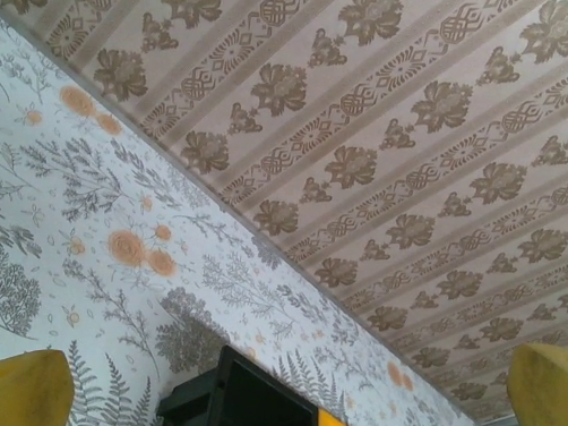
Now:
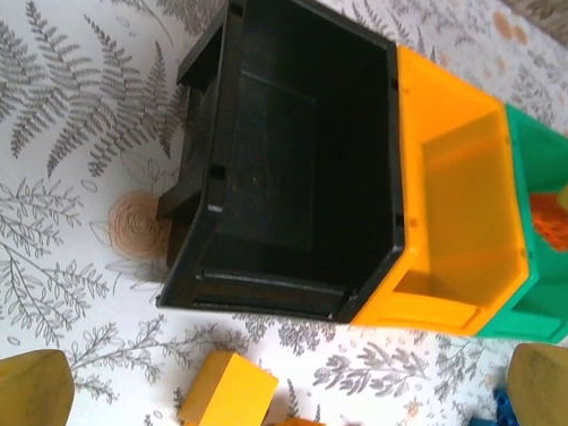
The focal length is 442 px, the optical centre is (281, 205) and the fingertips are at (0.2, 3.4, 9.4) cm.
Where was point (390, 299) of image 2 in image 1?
out of view
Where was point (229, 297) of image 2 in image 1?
out of view
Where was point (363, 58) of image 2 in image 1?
[295, 416]
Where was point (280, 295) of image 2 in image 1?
out of view
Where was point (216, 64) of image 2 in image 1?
[197, 415]
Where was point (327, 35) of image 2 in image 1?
[273, 398]
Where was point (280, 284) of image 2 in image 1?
out of view
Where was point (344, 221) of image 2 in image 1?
out of view
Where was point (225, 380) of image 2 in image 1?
out of view
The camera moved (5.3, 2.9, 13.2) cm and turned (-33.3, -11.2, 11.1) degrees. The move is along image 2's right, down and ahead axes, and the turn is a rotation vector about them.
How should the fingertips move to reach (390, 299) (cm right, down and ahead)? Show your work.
In image 1: out of view, so can't triangulate
Depth by eye ≈ 27.4 cm
Right of the camera = (x - centre x) × depth / focal length = (390 - 281) × 27.4 / 442 = 6.8 cm
Down from the camera = (y - centre y) × depth / focal length = (299 - 205) × 27.4 / 442 = 5.8 cm
From the fingertips = (right, down, depth) - fingertips = (6.8, 5.8, 27.4) - (0.2, 3.4, 9.4) = (6.6, 2.4, 18.0) cm
Between the fingers? no
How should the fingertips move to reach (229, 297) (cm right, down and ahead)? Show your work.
In image 1: out of view, so can't triangulate
Depth by eye ≈ 23.0 cm
Right of the camera = (x - centre x) × depth / focal length = (229 - 281) × 23.0 / 442 = -2.7 cm
Down from the camera = (y - centre y) × depth / focal length = (297 - 205) × 23.0 / 442 = 4.8 cm
From the fingertips = (right, down, depth) - fingertips = (-2.7, 4.8, 23.0) - (0.2, 3.4, 9.4) = (-2.9, 1.4, 13.6) cm
Between the fingers? no
